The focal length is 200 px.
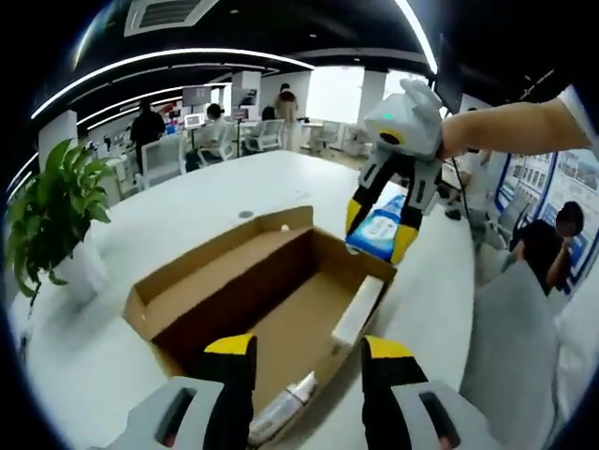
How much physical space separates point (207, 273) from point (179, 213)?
1.153 ft

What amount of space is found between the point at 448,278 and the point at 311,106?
5.670m

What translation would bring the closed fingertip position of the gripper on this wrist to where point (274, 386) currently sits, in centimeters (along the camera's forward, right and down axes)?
(7.6, -4.1, 12.5)

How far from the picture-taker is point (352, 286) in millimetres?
326

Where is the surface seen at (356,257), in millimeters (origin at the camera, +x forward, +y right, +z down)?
(299, 72, 17)

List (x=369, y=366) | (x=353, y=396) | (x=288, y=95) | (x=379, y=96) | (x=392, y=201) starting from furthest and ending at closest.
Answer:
(x=379, y=96)
(x=288, y=95)
(x=392, y=201)
(x=353, y=396)
(x=369, y=366)

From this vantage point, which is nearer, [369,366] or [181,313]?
[369,366]

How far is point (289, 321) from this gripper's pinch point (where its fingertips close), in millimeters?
173

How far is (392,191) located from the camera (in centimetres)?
77.6

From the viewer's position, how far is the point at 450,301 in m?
0.329

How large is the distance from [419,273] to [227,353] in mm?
427

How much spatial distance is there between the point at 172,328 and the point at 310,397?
6.72 inches

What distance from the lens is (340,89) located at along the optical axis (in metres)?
3.838

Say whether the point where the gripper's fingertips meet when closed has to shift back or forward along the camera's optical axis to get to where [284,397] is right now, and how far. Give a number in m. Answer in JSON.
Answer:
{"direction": "forward", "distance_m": 0.047}

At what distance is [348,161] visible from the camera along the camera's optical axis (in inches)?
157.02

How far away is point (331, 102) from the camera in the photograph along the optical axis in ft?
13.587

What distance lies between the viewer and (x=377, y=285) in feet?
0.884

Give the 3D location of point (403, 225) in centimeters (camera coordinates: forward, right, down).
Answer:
(20.6, 10.7, -2.4)

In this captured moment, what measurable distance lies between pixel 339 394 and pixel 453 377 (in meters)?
0.194

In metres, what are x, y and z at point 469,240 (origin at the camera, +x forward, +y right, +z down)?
(0.540, 0.574, -0.022)

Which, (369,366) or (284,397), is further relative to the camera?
(284,397)

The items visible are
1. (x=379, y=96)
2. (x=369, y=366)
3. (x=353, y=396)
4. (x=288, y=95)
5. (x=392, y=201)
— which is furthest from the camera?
(x=379, y=96)

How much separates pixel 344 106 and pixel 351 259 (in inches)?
205.47

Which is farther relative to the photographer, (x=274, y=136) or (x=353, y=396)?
(x=274, y=136)

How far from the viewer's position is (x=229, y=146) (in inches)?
90.70

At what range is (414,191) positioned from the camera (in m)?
0.194

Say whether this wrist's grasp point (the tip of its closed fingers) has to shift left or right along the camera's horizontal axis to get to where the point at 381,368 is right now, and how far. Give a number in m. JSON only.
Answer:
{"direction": "right", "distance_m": 0.034}
